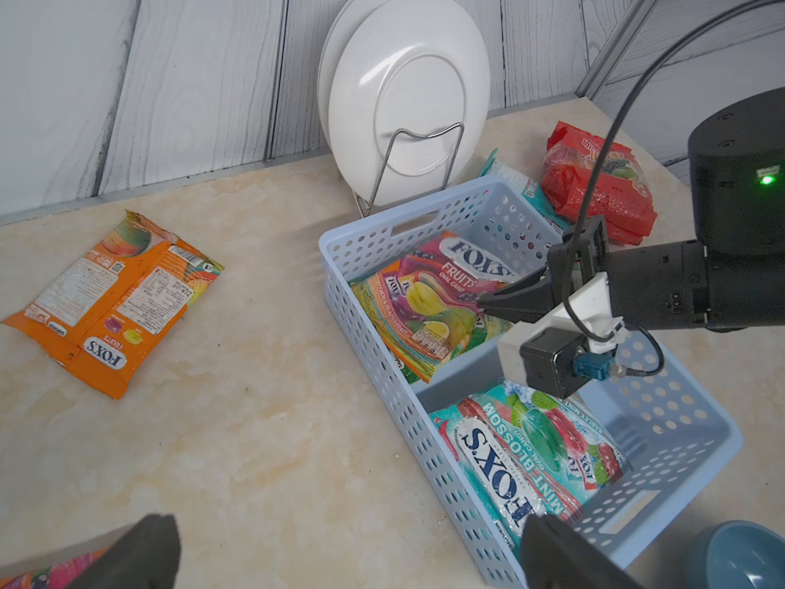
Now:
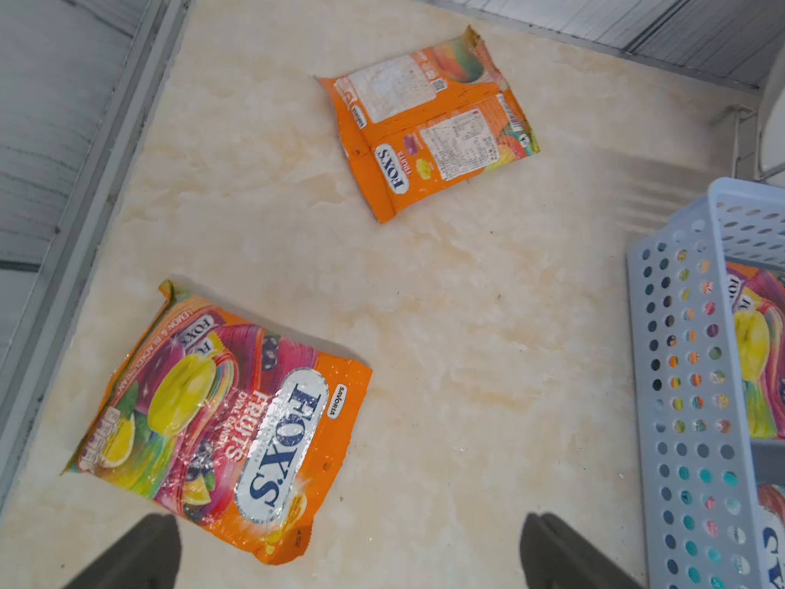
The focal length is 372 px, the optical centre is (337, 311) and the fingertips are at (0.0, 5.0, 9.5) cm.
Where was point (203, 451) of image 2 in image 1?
out of view
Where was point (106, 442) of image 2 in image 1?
out of view
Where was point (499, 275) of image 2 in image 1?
[239, 373]
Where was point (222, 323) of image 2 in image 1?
out of view
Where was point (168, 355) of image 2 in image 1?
out of view
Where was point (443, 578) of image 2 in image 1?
out of view
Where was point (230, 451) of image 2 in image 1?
out of view
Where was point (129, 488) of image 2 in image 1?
out of view
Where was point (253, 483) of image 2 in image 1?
out of view
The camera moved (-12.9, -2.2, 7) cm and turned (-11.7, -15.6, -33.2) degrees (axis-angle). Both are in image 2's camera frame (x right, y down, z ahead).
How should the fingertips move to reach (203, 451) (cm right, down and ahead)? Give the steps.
In image 1: out of view, so can't triangulate
Depth ≈ 23.6 cm
Right of the camera ≈ -8.6 cm
Down from the camera ≈ 8.3 cm
Offset = (right, down, depth) - fingertips = (-8.6, 8.3, 23.6) - (0.0, 5.0, 9.5) = (-8.6, 3.3, 14.1) cm
Between the fingers? no
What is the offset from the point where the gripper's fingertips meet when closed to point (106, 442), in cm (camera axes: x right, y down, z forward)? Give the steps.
In image 1: out of view, so can't triangulate
Depth ≈ 23.1 cm
Right of the camera ≈ -14.5 cm
Down from the camera ≈ 7.6 cm
Offset = (right, down, depth) - fingertips = (-14.5, 7.6, 23.1) - (0.0, 5.0, 9.5) = (-14.5, 2.6, 13.6) cm
Between the fingers? no
